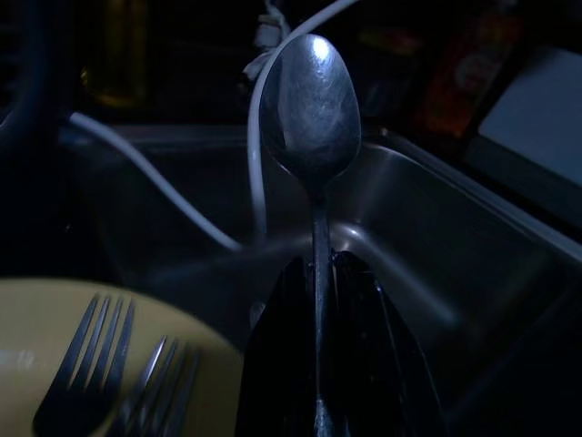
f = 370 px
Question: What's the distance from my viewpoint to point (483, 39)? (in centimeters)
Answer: I'd estimate 57.4 centimeters.

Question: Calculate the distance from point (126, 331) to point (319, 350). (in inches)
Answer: Around 4.5 inches, point to point.

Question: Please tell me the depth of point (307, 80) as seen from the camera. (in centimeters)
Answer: Maybe 12.6 centimeters.

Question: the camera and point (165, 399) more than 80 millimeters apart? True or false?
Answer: true

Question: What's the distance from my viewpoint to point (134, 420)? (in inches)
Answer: Looks like 5.6 inches.

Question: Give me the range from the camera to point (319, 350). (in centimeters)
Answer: I'd estimate 7.9 centimeters.

